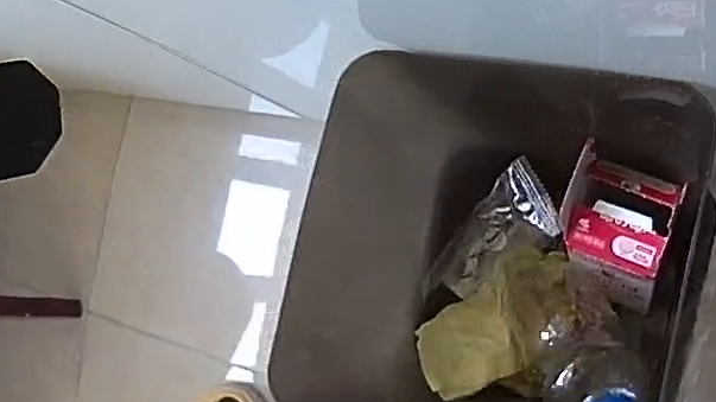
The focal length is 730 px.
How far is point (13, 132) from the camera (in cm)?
10.2
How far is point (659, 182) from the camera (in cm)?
41.8
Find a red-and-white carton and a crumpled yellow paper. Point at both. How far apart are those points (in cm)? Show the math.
Red-and-white carton: pixel (621, 236), depth: about 41.5 cm
Crumpled yellow paper: pixel (485, 343), depth: about 45.7 cm
Offset in the image plane: about 10.2 cm
Depth offset = 45.7 - 41.5 = 4.2 cm
Total distance = sqrt(offset in the image plane^2 + depth offset^2) = sqrt(10.2^2 + 4.2^2) = 11.0 cm
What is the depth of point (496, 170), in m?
0.52
